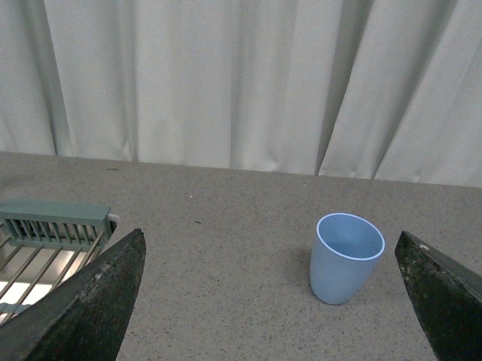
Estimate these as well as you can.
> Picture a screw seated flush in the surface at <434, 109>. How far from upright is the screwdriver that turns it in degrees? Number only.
89
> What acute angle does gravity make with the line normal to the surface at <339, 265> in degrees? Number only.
83
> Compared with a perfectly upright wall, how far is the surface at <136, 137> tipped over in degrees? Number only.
3
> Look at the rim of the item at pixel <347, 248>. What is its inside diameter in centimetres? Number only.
7.3
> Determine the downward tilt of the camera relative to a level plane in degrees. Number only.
33
